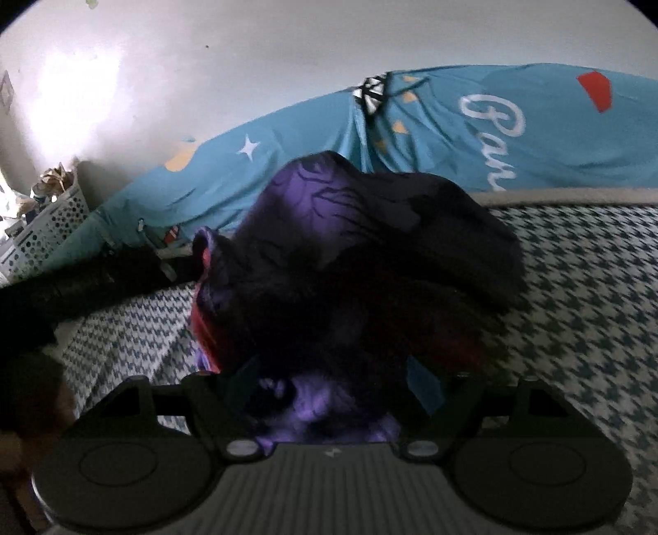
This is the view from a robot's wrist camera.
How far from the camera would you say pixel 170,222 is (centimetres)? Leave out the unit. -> 56.5
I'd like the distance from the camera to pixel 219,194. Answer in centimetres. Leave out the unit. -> 49.3
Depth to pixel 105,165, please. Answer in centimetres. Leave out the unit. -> 63.1
